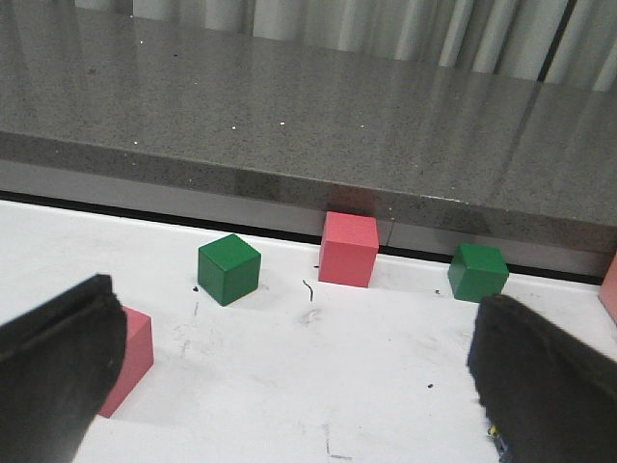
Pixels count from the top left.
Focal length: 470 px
Prompt: For the spot at pixel column 383, row 198 and the spot at pixel column 197, row 32, which is farther from the camera?
Response: The spot at pixel column 197, row 32 is the more distant one.

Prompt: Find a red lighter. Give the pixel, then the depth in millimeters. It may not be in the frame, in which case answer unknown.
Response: unknown

Prompt: Point to a red cube, then give the depth in millimeters. It may not be in the frame, in which case answer unknown.
Response: column 136, row 352, 385 mm

Prompt: I need the actual distance from the spot at pixel column 281, row 423 to the spot at pixel column 464, row 258, not the on-screen one.
Response: ~277 mm

